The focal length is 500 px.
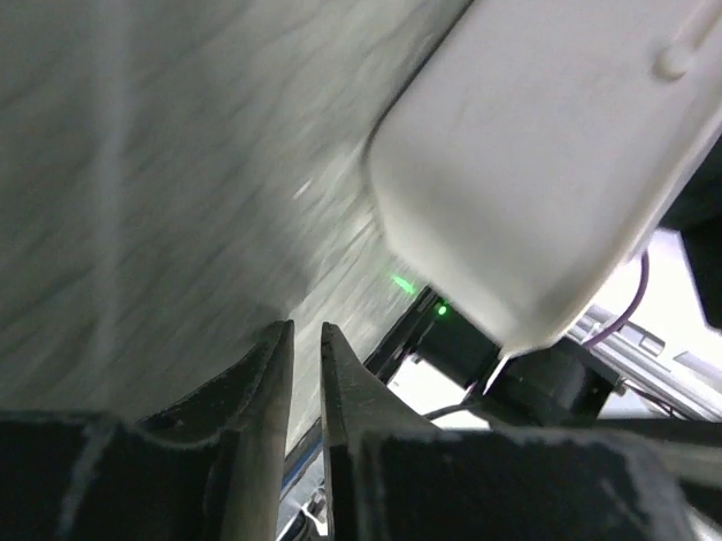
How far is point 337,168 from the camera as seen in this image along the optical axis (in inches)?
4.47

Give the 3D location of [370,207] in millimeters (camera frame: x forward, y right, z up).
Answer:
(153, 3, 19)

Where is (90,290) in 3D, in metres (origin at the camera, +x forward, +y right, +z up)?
(0.066, -0.038, -0.003)

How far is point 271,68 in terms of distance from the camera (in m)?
0.07

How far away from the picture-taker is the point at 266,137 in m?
0.08

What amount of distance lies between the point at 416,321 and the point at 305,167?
319 millimetres

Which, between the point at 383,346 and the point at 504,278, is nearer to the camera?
the point at 504,278

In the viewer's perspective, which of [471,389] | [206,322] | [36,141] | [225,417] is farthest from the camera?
[471,389]

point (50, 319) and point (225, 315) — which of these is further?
point (225, 315)

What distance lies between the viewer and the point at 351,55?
89 millimetres

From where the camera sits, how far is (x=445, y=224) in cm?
11.3

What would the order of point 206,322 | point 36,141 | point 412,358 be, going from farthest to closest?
point 412,358 → point 206,322 → point 36,141

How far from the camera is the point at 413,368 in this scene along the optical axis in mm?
435

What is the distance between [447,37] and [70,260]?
0.324 ft

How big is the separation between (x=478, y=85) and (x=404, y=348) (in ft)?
1.05

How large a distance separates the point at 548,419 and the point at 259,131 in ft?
1.13

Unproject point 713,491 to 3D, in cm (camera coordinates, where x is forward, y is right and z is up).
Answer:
(13.4, 9.1, -5.7)

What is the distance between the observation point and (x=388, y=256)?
21.4cm

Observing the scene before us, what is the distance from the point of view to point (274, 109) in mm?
79

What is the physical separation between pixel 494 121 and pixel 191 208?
2.69 inches

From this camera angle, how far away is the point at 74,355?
2.83 inches

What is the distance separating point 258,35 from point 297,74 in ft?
0.04

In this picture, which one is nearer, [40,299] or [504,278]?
[40,299]
